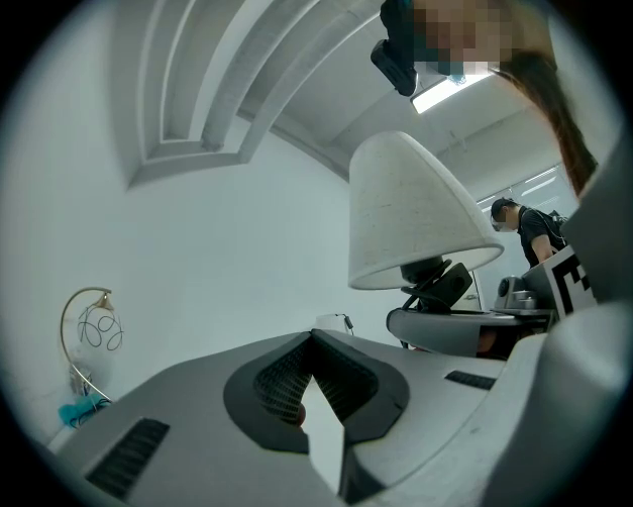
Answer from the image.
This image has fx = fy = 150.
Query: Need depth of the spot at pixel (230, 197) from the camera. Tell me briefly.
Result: The spot at pixel (230, 197) sits 728 mm from the camera.
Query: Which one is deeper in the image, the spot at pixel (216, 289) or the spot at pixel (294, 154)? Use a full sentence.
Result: Comparing the spot at pixel (294, 154) with the spot at pixel (216, 289), the object at greater depth is the spot at pixel (294, 154).
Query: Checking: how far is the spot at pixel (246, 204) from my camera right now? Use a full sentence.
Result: The spot at pixel (246, 204) lies at roughly 780 mm from the camera.
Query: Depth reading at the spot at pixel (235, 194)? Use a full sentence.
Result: From the viewpoint of this photo, the spot at pixel (235, 194) is 754 mm away.
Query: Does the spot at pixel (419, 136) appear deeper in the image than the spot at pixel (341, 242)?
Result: Yes.
